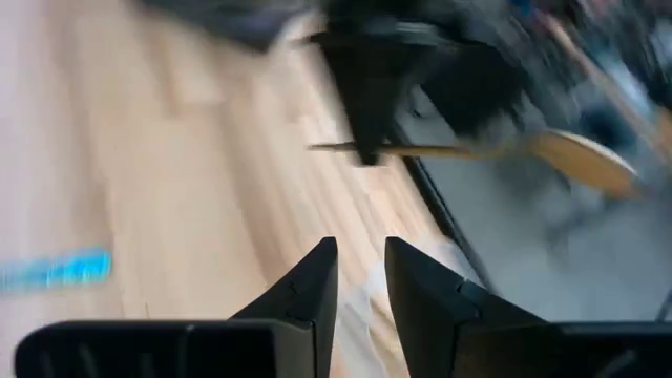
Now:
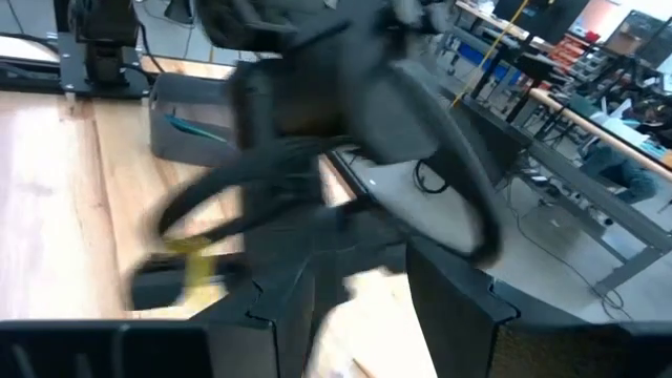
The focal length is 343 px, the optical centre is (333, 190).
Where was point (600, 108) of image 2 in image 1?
[607, 48]
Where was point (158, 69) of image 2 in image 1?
out of view
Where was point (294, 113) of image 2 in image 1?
moved
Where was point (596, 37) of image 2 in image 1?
out of view
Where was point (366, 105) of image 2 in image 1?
moved
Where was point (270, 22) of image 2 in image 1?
moved
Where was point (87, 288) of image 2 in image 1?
[45, 171]
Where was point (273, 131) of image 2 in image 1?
moved
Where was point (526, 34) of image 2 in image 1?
out of view
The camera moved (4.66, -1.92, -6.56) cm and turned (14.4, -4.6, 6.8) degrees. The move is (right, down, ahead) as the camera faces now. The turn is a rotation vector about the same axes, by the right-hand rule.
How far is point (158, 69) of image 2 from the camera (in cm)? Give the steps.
Match in image 1: out of view, so can't triangulate
Depth ≈ 69.7 cm
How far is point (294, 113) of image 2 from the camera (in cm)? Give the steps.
Match in image 1: it moved, so can't triangulate
Depth ≈ 17.5 cm
